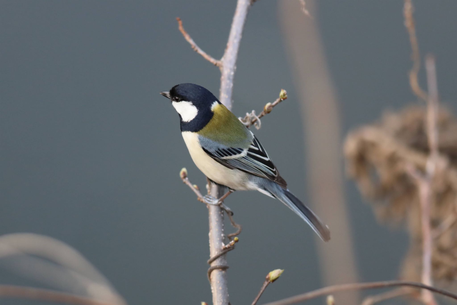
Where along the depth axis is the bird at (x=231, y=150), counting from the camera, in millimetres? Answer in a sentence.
From the viewpoint of this photo, the bird at (x=231, y=150) is 425 mm away.
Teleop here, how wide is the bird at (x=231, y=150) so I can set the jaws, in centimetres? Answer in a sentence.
For the bird at (x=231, y=150), the width is 4.0 cm.
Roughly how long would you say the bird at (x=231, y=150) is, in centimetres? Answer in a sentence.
A ruler laid along the bird at (x=231, y=150) would read about 14.0 cm.
